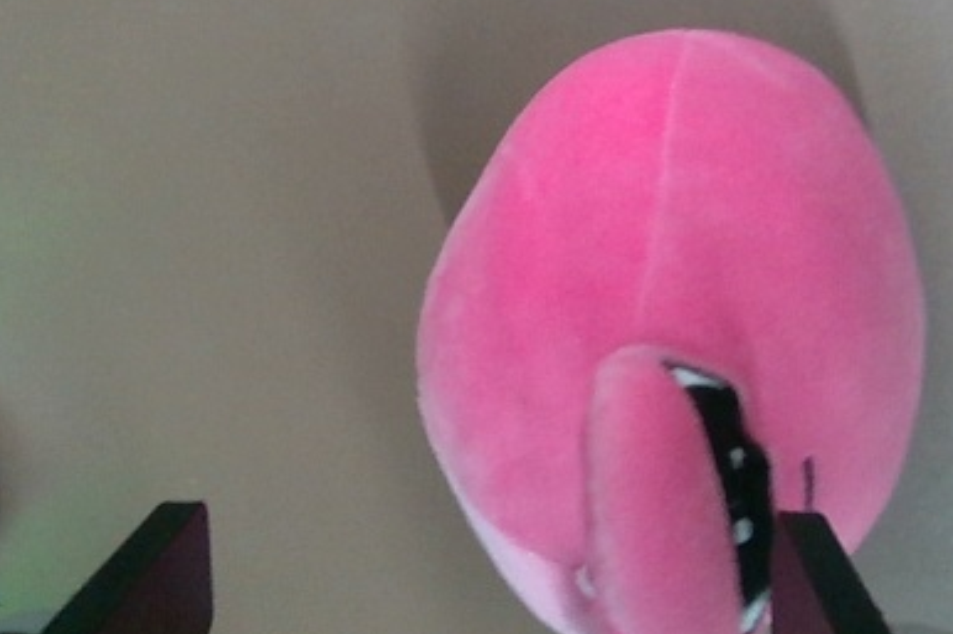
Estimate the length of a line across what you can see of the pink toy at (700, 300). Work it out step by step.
Actual span ≈ 16.2 cm
Endpoints: (541, 617), (816, 73)
Span in the image = √((816 - 541)² + (617 - 73)²) = 610 px
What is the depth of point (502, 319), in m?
0.237
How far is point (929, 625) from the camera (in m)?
0.364
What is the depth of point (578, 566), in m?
0.221
